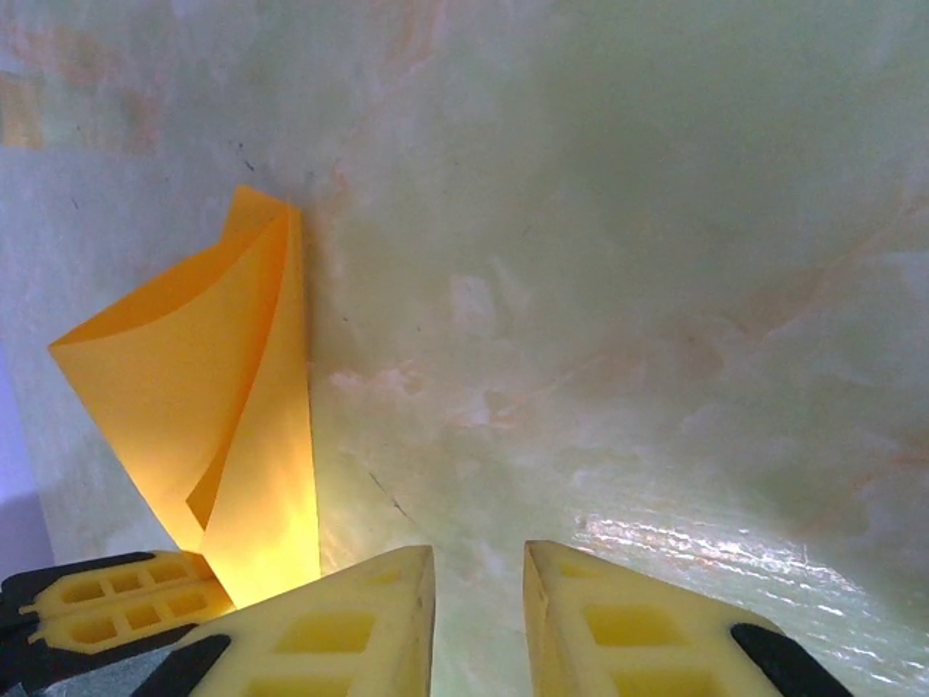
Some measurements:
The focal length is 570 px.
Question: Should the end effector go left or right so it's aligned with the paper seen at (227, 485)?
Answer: Hmm, left.

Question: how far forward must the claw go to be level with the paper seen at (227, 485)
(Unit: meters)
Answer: 0.071 m or so.

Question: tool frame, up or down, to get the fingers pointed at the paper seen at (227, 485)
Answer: It's down.

